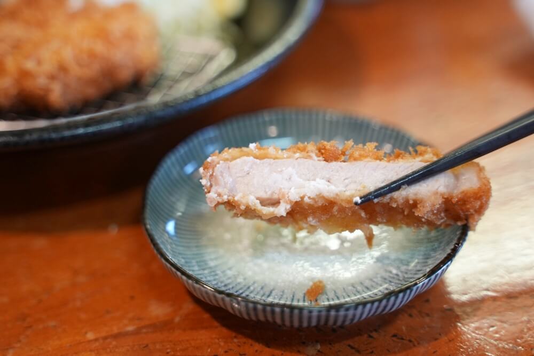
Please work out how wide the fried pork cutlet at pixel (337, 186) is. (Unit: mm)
26 mm

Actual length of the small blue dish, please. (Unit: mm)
96 mm

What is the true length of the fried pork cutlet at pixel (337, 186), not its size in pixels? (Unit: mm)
86 mm

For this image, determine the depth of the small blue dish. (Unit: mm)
233 mm

